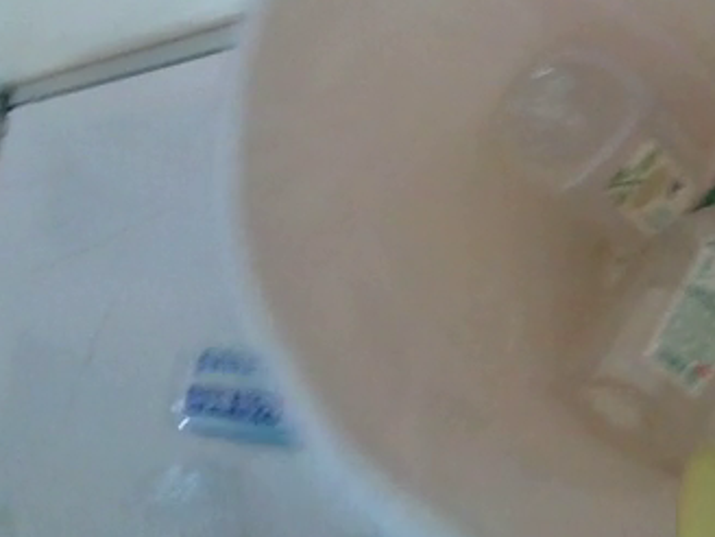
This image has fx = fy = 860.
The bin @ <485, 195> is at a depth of 36 cm.
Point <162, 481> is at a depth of 62 cm.
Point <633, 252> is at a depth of 42 cm.
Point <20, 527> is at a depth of 68 cm.
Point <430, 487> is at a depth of 21 cm.
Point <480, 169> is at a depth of 36 cm.
